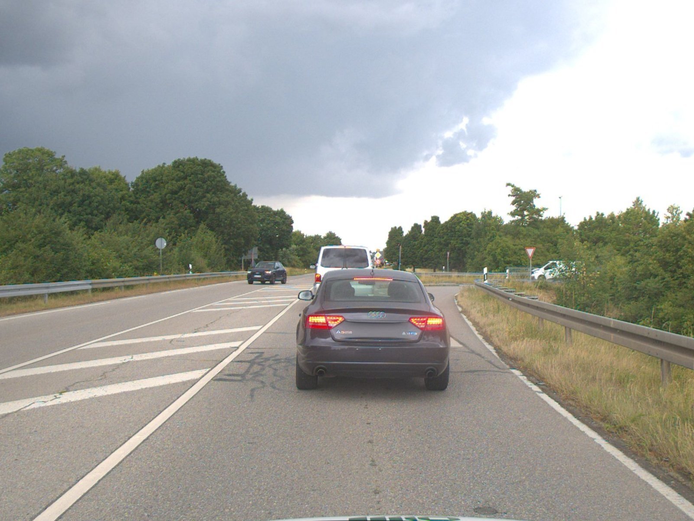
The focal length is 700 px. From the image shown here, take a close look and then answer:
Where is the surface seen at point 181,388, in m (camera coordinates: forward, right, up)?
(8.42, -1.97, -1.46)

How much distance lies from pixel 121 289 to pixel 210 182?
145 feet

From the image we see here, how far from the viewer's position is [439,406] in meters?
7.43

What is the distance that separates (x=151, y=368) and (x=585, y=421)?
237 inches

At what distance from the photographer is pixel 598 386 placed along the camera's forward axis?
7.50 meters

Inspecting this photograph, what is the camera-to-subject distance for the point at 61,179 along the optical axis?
66092 mm

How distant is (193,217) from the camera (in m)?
71.8

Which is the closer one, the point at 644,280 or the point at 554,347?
the point at 554,347

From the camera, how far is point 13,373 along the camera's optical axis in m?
9.46

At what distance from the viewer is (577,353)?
9.57m

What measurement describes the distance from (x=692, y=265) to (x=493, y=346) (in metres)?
19.1

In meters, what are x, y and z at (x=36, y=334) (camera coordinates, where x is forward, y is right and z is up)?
(14.30, -6.24, -1.42)

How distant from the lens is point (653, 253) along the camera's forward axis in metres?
32.3

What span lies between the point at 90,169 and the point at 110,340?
69.6 m

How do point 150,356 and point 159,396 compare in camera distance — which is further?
point 150,356

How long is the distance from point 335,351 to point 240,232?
65587 mm

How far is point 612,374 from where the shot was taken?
8.22 m

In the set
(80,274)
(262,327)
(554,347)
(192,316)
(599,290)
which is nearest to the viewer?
(554,347)

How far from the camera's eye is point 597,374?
27.9 feet

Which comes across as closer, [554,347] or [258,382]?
[258,382]

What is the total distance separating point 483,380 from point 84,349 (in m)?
6.82

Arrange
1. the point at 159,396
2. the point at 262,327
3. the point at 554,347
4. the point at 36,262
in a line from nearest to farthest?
the point at 159,396 → the point at 554,347 → the point at 262,327 → the point at 36,262

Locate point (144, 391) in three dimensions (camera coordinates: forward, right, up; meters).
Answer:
(8.23, -2.35, -1.45)
